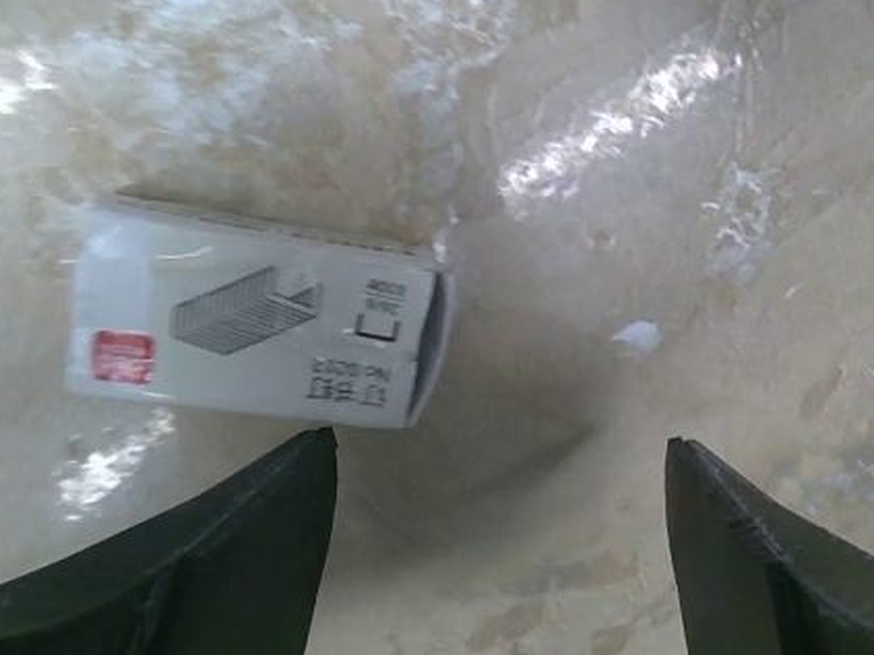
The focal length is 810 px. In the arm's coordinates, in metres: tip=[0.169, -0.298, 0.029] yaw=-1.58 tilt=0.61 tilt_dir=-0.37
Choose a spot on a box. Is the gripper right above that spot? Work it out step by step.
Box: at (211, 310)
Where the gripper would land: (482, 416)
Error right in the image ≈ -0.047 m
Error up in the image ≈ 0.029 m
Image right, in the arm's axes = (cos(yaw), sin(yaw)) = (cos(-1.58), sin(-1.58)) = (-0.009, -1.000)
Image up, in the arm's axes = (-sin(yaw), cos(yaw)) = (1.000, -0.009)
Move = error right * image right + error up * image up = -0.047 * (-0.009, -1.000) + 0.029 * (1.000, -0.009) = (0.029, 0.047) m
Goal = tip + move = (0.169, -0.298) + (0.029, 0.047) = (0.198, -0.251) m
Length of the move = sqrt(0.029^2 + 0.047^2) = 0.055 m
Lined up (within 0.02 m)? 0.055 >= 0.02, so no
